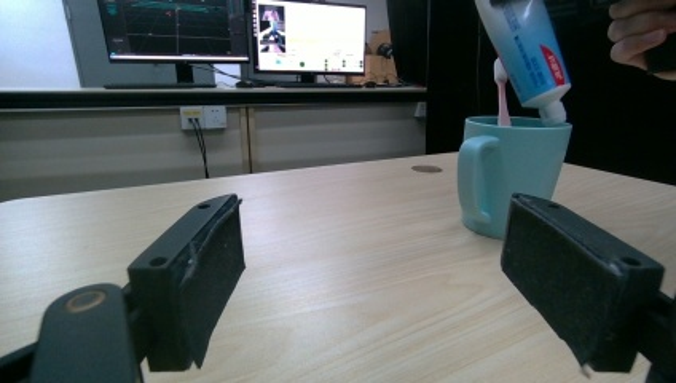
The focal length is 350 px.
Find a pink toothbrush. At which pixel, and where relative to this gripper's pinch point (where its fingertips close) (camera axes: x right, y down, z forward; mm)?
[501,91], offset (156, -107, 235)

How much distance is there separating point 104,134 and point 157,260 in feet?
4.57

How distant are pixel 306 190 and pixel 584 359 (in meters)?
0.38

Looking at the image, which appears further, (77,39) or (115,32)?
(77,39)

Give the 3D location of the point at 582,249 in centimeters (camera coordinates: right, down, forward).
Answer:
(4.9, 1.2, 6.9)

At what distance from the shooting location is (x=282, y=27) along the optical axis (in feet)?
5.43

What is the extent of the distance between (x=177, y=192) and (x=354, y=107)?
1.33 metres

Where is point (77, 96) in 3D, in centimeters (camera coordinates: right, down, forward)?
(-75.0, -27.3, 98.9)

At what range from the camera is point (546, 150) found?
271 mm

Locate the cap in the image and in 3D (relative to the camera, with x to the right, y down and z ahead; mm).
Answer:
[552, 114], at (179, -64, 284)

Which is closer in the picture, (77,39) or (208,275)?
(208,275)

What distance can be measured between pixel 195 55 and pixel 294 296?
1.63 metres

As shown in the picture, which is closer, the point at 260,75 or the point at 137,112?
the point at 137,112

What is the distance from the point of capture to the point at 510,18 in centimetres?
27.4

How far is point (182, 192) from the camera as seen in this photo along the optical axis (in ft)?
1.39

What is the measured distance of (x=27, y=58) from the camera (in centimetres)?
192.5

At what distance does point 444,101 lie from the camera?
138.1cm

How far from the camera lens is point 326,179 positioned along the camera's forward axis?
485mm

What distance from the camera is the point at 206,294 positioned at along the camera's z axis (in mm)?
75
